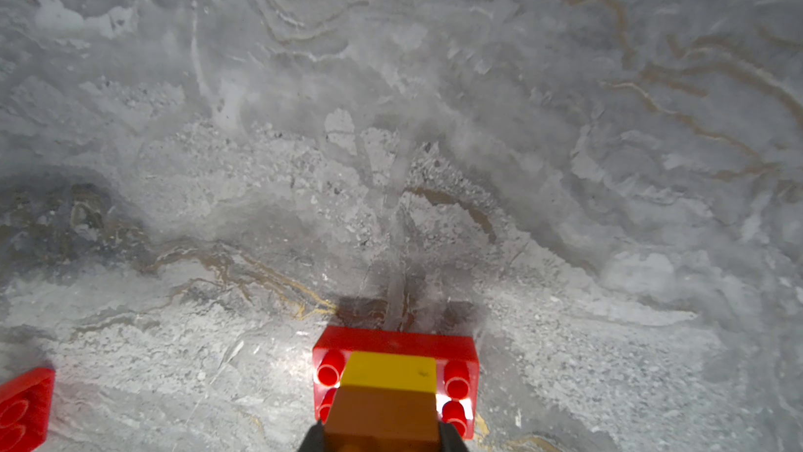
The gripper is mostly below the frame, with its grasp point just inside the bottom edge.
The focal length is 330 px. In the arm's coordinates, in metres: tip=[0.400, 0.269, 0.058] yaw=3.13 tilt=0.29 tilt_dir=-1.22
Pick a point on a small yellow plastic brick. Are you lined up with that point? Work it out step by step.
Small yellow plastic brick: at (374, 370)
Where the gripper would land: (387, 444)
Offset right in the picture ~ -0.005 m
Offset up in the picture ~ 0.013 m
Picture right, in the arm's axes = (cos(yaw), sin(yaw)) = (cos(3.13), sin(3.13)) = (-1.000, 0.012)
Picture up, in the arm's axes = (-sin(yaw), cos(yaw)) = (-0.012, -1.000)
Move = offset right * picture right + offset up * picture up = -0.005 * (-1.000, 0.012) + 0.013 * (-0.012, -1.000) = (0.005, -0.013) m
New position = tip + move = (0.400, 0.269) + (0.005, -0.013) = (0.405, 0.256) m
Distance to move = sqrt(0.005**2 + (-0.013)**2) = 0.014 m
Lined up (within 0.02 m)? 0.014 < 0.02, so yes
